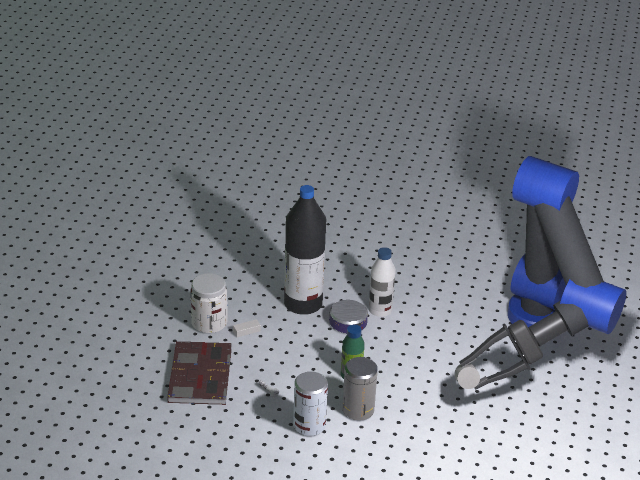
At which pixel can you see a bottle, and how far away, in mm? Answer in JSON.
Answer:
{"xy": [304, 254], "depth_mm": 2840}

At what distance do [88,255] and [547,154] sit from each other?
126.0 cm

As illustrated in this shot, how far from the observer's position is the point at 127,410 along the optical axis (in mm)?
2675

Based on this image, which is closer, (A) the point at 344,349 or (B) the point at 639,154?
(A) the point at 344,349

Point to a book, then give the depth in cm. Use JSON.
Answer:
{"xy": [200, 373], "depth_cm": 274.9}

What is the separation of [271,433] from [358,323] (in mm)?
365

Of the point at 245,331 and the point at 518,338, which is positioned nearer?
the point at 518,338

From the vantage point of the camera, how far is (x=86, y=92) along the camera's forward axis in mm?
3696

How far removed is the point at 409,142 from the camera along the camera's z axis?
3539mm

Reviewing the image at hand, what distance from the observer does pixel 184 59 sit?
3869mm

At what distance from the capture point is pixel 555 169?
103.67 inches

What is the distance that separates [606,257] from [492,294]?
0.33 m

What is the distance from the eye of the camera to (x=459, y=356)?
2.84 meters

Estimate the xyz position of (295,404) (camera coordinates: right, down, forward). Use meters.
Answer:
(-0.049, 0.327, 2.602)

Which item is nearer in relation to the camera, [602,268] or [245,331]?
[245,331]

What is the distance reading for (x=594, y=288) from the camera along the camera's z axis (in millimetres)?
2604

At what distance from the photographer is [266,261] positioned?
3.09m

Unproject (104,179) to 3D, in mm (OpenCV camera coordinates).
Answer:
(-551, -155, 3348)

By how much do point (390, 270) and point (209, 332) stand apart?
41.9 centimetres
